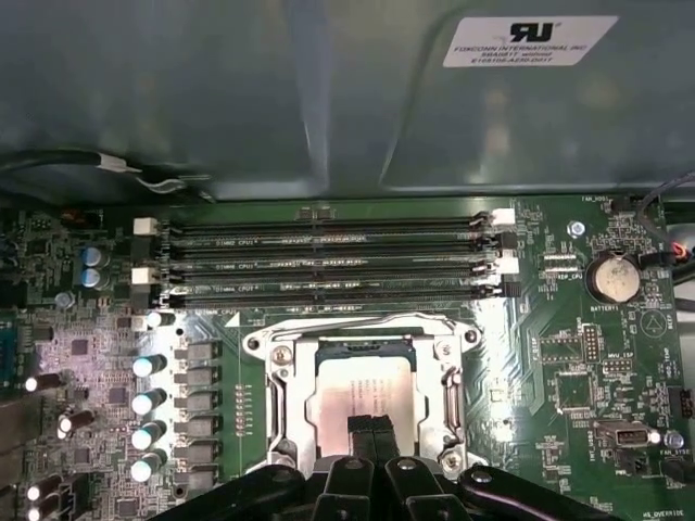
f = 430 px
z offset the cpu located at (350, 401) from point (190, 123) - 5.4 centimetres
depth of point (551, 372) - 18.9 centimetres
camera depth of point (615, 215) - 19.7 centimetres
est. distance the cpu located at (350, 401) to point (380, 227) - 7.5 centimetres
